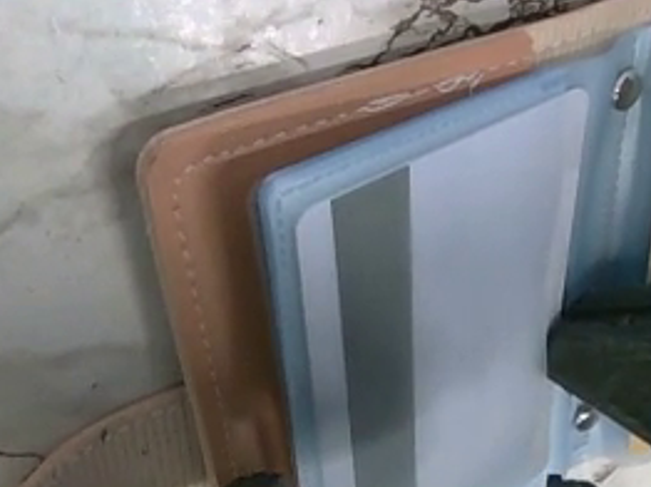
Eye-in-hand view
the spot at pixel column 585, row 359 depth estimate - 16.4 centimeters
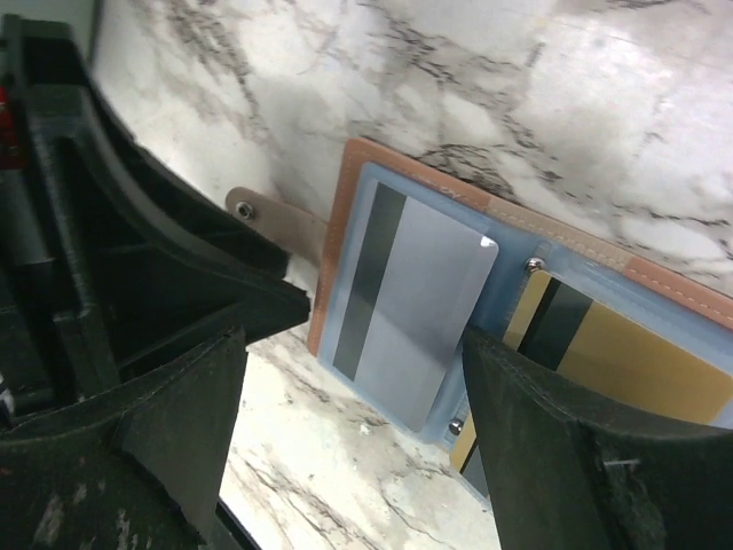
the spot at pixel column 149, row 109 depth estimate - 25.6 centimeters
